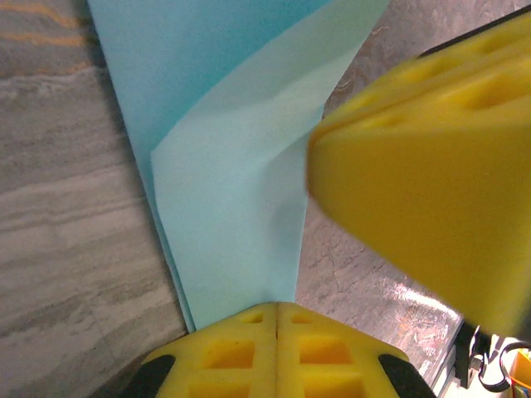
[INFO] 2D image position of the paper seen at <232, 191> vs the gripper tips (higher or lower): higher
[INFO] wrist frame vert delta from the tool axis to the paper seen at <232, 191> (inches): up: 1.6
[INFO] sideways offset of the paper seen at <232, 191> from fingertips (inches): left: 0.4
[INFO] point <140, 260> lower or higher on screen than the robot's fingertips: higher
